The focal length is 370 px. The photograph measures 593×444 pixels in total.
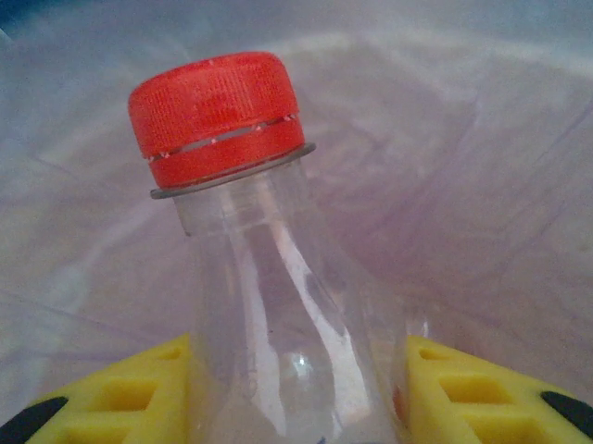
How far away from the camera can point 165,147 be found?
7.6 centimetres

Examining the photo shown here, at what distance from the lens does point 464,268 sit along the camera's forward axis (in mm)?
175

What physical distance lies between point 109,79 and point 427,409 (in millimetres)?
345

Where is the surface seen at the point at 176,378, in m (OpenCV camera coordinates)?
(-0.023, 0.031, 0.070)

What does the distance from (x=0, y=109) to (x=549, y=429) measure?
41.3 cm

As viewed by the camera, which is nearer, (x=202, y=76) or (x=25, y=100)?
(x=202, y=76)

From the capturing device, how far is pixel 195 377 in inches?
3.03

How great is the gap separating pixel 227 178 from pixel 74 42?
0.322m

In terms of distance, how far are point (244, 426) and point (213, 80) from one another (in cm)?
6.5

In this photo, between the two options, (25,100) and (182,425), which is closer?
(182,425)

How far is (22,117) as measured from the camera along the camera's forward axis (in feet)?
1.044

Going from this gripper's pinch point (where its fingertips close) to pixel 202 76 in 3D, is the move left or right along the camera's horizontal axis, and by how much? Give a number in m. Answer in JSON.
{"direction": "left", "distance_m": 0.021}

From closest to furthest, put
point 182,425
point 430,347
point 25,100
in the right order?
point 182,425 < point 430,347 < point 25,100

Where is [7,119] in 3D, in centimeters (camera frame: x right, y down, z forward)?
(-25.5, -9.0, 31.8)

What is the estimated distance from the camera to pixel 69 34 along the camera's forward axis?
0.302 m

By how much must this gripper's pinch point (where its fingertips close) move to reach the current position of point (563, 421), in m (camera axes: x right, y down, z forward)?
(0.040, -0.003, -0.037)

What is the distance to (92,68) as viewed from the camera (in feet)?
1.020

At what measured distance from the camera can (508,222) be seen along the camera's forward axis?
0.164 m

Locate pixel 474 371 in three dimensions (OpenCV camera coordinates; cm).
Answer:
(3.5, 2.9, 7.1)

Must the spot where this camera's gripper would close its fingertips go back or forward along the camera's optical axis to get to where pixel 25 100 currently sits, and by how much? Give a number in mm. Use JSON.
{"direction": "forward", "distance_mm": 225}

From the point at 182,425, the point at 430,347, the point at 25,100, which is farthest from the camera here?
the point at 25,100

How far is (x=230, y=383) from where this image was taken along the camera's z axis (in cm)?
7.0

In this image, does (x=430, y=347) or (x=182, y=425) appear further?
(x=430, y=347)

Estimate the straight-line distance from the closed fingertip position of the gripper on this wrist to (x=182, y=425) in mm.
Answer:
43

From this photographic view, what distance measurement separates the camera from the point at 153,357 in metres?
0.078

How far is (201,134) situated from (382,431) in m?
0.064
